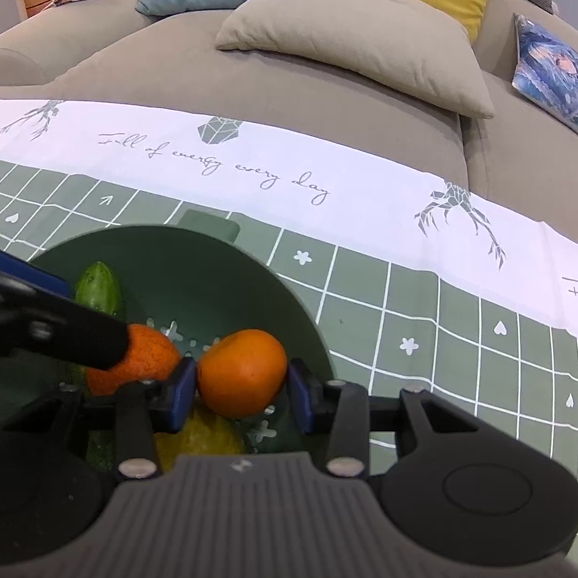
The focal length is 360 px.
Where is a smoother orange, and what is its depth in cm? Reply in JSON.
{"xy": [241, 374], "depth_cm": 13.0}
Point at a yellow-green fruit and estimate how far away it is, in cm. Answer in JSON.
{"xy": [206, 434], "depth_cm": 14.8}
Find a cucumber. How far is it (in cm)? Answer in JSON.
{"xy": [96, 290], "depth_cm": 18.2}
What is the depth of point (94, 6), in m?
0.618
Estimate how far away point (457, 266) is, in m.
0.277
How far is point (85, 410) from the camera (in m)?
0.084
